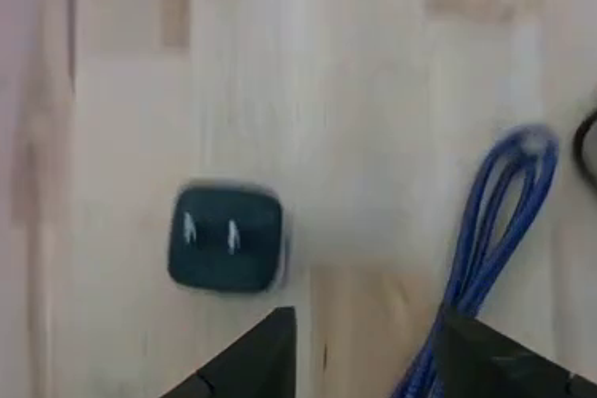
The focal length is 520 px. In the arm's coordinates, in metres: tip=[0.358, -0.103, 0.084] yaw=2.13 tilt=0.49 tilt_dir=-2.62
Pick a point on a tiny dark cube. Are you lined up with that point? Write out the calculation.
Tiny dark cube: pixel (226, 239)
Where the gripper would land: (346, 324)
Offset right in the picture ≈ -0.037 m
Offset up in the picture ≈ 0.026 m
Picture right, in the arm's axes = (cos(yaw), sin(yaw)) = (cos(2.13), sin(2.13)) = (-0.531, 0.848)
Picture up, in the arm's axes = (-sin(yaw), cos(yaw)) = (-0.848, -0.531)
Move = offset right × picture right + offset up × picture up = -0.037 × (-0.531, 0.848) + 0.026 × (-0.848, -0.531) = (-0.002, -0.045) m
Goal = tip + move = (0.358, -0.103) + (-0.002, -0.045) = (0.356, -0.148) m
Length of the move = √((-0.002)² + (-0.045)²) = 0.045 m
Lined up (within 0.02 m)? 0.045 ≥ 0.02, so no
